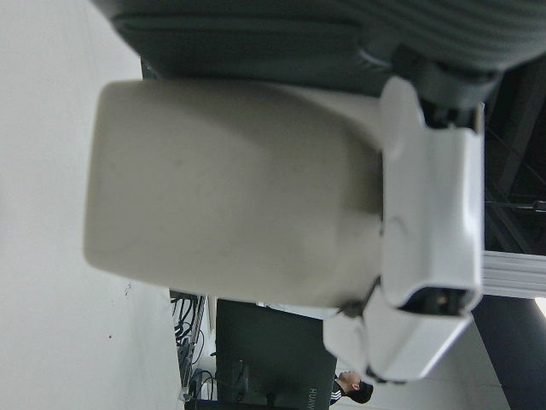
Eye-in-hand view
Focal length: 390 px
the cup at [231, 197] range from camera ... 9.6 cm
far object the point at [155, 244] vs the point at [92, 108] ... the point at [92, 108]
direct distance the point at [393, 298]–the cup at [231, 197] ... 4.4 cm
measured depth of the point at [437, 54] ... 6.7 cm
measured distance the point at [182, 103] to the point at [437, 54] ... 6.0 cm
